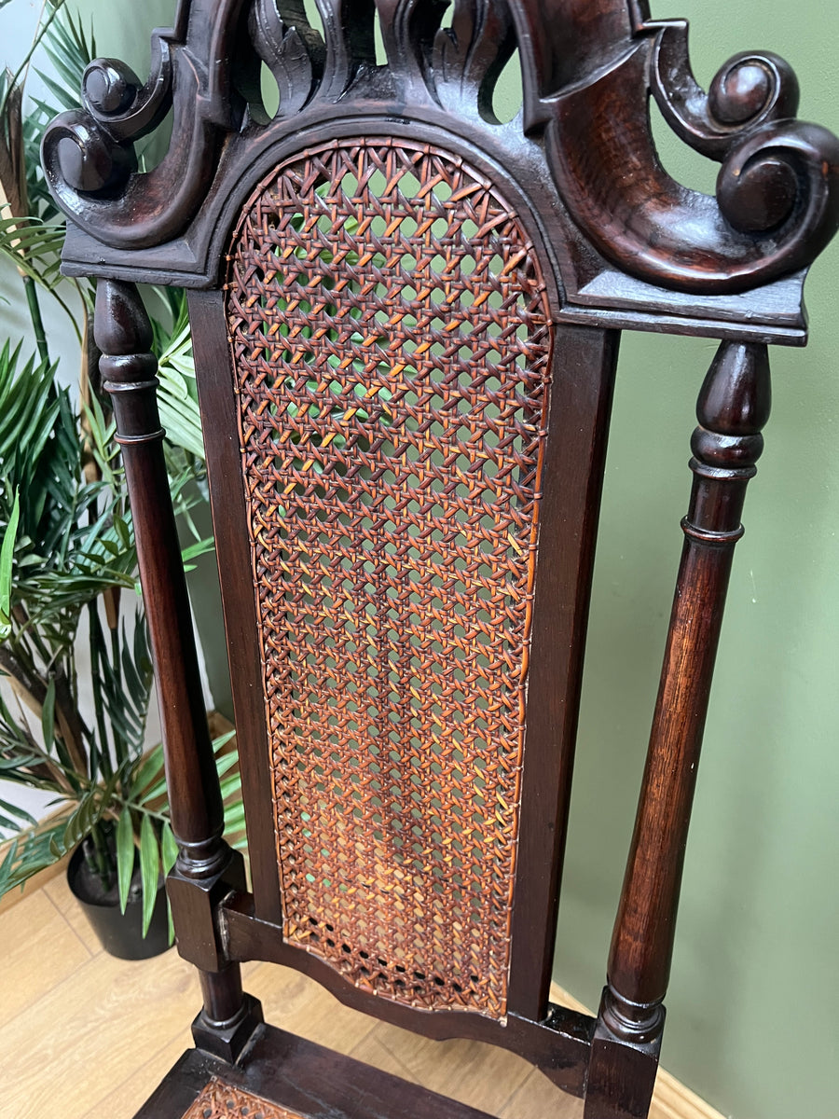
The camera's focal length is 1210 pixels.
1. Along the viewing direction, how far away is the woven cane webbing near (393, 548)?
About 76.0 cm.
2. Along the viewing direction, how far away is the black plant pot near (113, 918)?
About 133.7 cm.
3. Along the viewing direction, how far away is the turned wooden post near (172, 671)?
About 85.9 cm.
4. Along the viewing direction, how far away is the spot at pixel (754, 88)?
About 57.8 cm.
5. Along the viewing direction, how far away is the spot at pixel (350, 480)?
About 74.8 cm.
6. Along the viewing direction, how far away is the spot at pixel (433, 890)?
About 85.3 cm.
